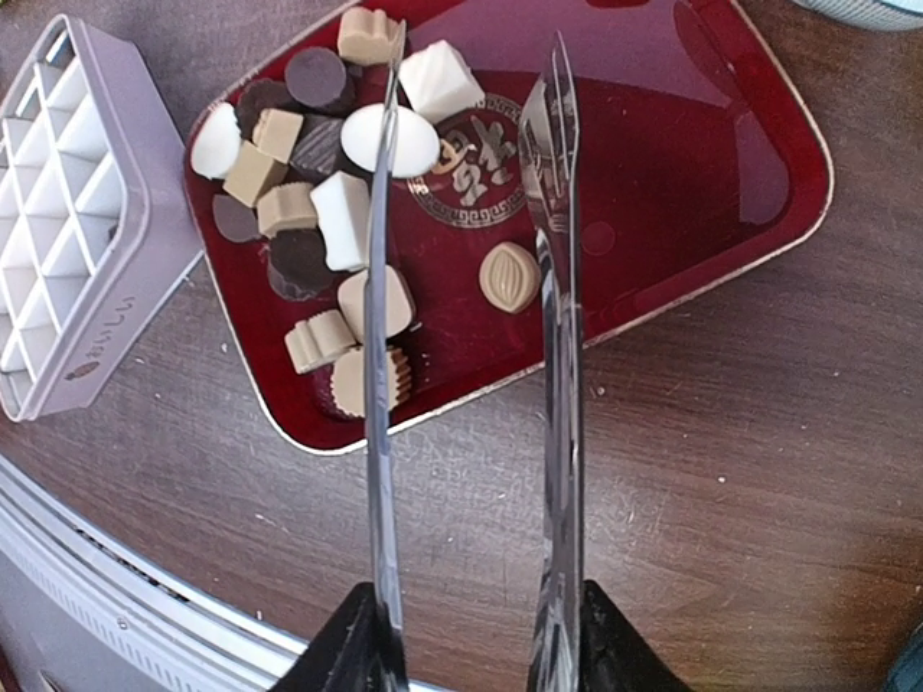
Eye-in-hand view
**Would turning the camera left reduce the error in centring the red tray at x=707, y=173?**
no

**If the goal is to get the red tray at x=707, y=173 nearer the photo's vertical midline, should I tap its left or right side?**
right

